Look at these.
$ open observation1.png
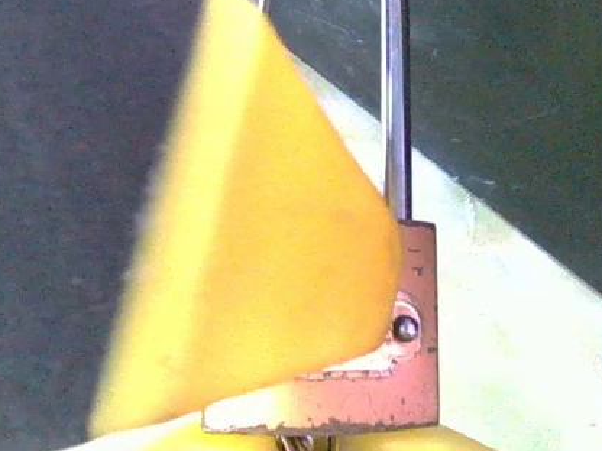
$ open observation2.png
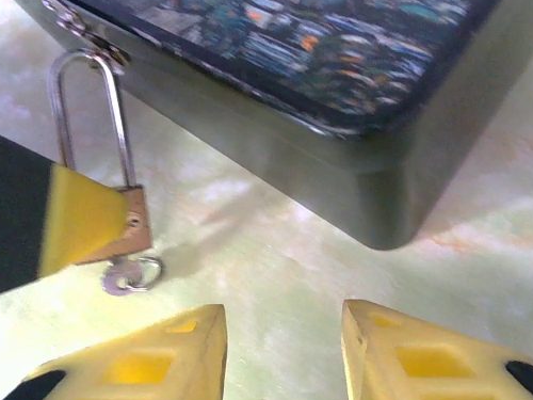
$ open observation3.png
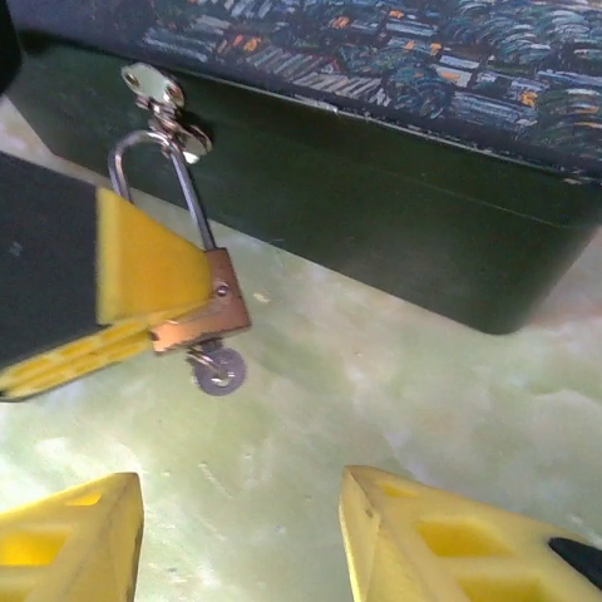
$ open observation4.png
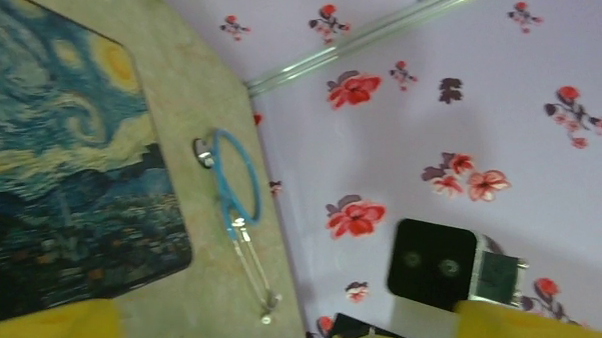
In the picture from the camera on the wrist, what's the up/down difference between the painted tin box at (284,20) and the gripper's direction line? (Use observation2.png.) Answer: 6.1 cm up
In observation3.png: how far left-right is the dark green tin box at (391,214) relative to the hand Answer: 4.4 cm right
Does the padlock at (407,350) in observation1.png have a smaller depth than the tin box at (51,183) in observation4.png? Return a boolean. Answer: true
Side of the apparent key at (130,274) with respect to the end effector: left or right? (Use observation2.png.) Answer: left
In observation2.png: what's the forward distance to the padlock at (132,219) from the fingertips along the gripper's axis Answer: 6.6 cm
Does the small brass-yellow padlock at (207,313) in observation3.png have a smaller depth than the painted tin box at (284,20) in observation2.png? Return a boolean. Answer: false
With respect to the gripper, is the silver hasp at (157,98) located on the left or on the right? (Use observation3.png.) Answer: left
